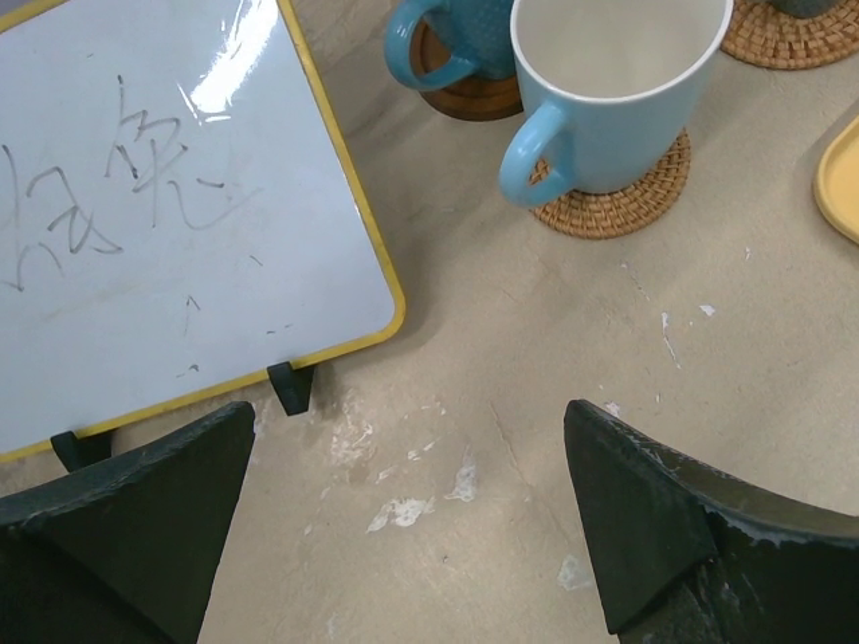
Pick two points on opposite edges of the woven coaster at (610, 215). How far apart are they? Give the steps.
Real span ≈ 7.8 cm
Edges: (562, 231), (689, 165)
Apparent span = √((689 − 562)² + (231 − 165)²) = 143 px
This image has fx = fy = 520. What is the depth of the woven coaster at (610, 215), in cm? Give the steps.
Depth = focal length × real span / apparent span = 520 × 7.8 / 143 = 28.4 cm
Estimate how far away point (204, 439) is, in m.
0.116
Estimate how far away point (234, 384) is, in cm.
30.2
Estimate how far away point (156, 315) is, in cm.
29.2
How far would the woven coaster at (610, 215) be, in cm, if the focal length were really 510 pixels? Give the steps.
Depth = focal length × real span / apparent span = 510 × 7.8 / 143 = 27.8 cm
